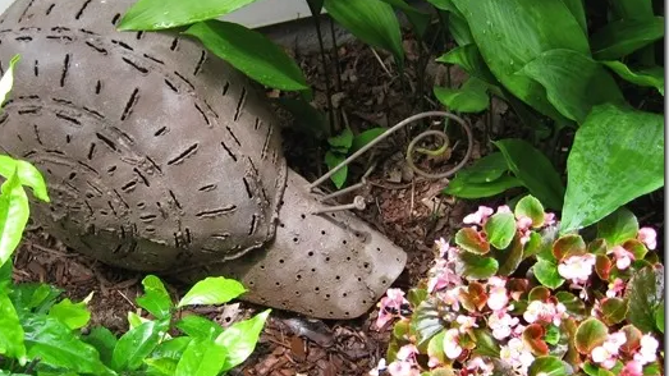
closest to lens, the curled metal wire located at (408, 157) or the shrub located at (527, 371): The shrub
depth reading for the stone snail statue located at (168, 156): 1.082 meters
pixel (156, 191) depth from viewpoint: 1.090 meters
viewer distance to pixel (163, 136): 1.079 meters
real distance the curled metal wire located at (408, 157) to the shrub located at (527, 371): 0.269 meters
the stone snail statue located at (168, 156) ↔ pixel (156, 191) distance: 0.034 meters
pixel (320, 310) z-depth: 1.176 meters
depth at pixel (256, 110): 1.138 meters
